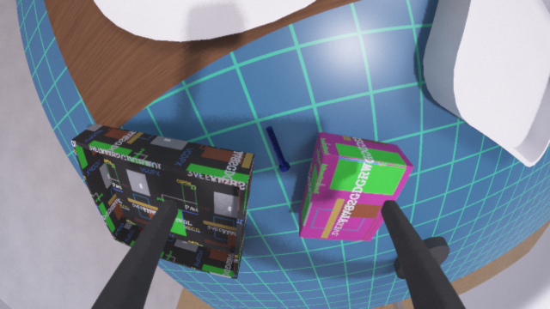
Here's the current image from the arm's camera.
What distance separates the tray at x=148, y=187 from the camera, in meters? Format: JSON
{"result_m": 0.199}

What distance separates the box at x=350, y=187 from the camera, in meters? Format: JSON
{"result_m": 0.140}

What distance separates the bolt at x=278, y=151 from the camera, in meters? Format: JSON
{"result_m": 0.161}

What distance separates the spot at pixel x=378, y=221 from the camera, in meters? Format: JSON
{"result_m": 0.157}

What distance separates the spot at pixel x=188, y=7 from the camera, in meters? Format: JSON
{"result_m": 0.103}

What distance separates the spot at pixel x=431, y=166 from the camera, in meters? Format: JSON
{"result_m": 0.164}

